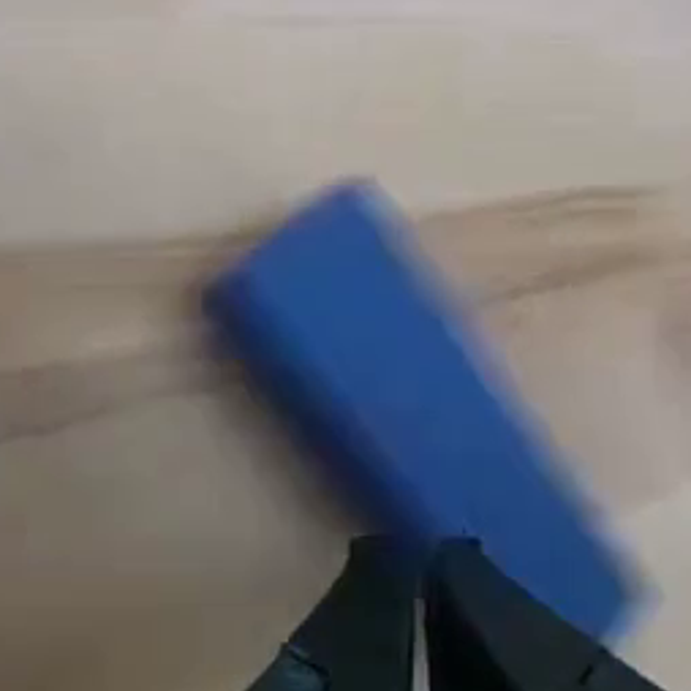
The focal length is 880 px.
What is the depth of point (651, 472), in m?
0.157
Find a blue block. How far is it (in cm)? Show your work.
Pixel: (346, 333)
Opposite edges: (352, 496), (507, 385)
Span in pixels = √((507 - 352)² + (496 - 385)²) = 191 px
Actual span ≈ 2.7 cm
Distance = focal length × actual span / span in pixels = 880 × 2.7 / 191 = 12.4 cm
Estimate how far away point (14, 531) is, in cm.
10.2
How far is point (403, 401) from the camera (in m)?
0.117
